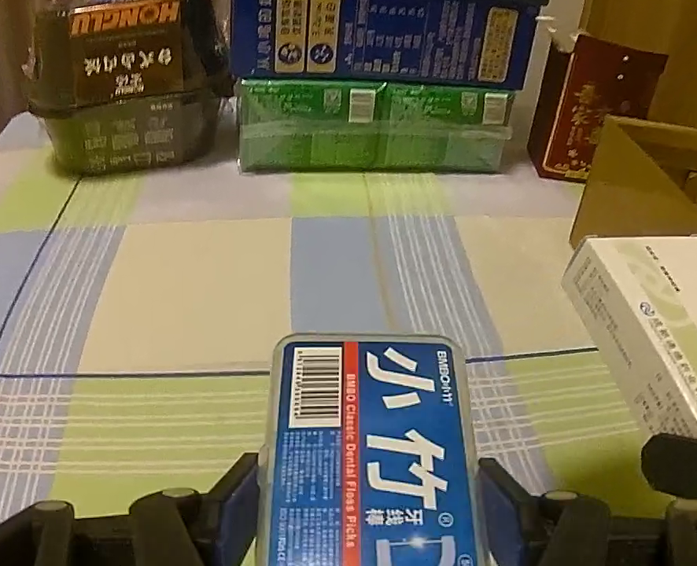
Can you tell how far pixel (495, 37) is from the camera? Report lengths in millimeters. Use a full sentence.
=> Seen from the camera, pixel (495, 37) lies at a depth of 503 mm.
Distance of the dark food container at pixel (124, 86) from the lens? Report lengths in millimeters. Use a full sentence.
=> Relative to the camera, the dark food container at pixel (124, 86) sits at a depth of 482 mm.
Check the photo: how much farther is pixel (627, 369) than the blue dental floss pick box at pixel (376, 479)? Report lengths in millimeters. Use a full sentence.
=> From the camera, pixel (627, 369) is more distant than the blue dental floss pick box at pixel (376, 479) by 53 mm.
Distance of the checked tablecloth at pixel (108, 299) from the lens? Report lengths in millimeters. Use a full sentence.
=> The range from the camera to the checked tablecloth at pixel (108, 299) is 414 mm.
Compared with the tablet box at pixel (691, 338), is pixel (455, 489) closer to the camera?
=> yep
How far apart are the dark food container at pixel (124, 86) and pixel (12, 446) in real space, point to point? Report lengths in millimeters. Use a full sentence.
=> The distance from the dark food container at pixel (124, 86) to pixel (12, 446) is 325 mm.
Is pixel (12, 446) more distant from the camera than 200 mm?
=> yep
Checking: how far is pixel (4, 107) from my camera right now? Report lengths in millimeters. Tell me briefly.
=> Pixel (4, 107) sits 1361 mm from the camera.
